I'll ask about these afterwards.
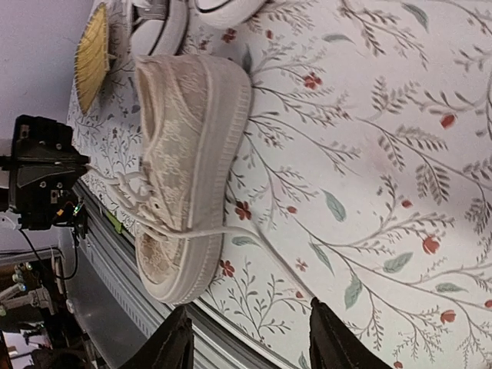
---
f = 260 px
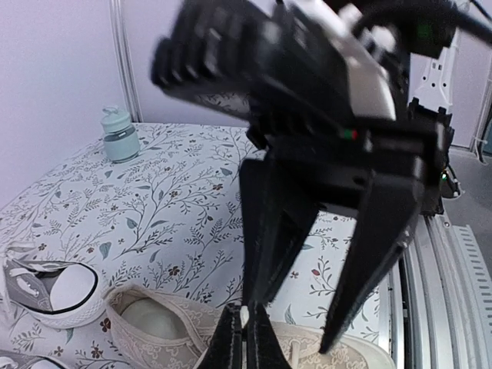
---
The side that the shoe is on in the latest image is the left.
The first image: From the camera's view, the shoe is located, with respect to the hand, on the left.
